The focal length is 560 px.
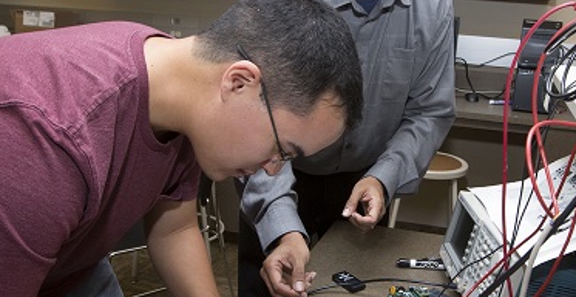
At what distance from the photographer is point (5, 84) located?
664mm

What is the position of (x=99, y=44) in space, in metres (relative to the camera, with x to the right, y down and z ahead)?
(-0.24, -0.13, 0.76)

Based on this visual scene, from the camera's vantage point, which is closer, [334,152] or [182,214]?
[182,214]

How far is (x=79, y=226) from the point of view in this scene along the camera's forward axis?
767mm

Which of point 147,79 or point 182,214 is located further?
point 182,214

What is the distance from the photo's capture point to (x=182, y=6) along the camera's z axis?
3.52m

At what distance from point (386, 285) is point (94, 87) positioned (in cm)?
69

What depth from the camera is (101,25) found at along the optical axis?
84 cm

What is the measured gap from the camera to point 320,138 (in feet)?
2.61

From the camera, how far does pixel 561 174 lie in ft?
3.20

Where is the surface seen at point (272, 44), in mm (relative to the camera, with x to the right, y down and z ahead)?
(-17, -135, 734)

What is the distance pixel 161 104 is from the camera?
30.6 inches

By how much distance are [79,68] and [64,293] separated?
551mm

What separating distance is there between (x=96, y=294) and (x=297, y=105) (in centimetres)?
68

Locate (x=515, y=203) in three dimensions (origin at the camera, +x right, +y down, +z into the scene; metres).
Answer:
(0.43, 0.10, 1.01)

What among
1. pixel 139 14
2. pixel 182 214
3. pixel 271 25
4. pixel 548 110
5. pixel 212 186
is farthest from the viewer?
pixel 139 14

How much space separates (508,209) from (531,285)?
194mm

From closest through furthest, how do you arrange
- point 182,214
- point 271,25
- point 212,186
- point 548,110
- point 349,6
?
point 271,25 → point 548,110 → point 182,214 → point 349,6 → point 212,186

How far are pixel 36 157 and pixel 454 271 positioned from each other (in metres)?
0.78

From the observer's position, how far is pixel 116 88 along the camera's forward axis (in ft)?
2.34

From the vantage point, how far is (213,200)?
2.32m

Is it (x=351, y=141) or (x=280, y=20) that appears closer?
(x=280, y=20)

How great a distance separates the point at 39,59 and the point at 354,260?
2.51 feet
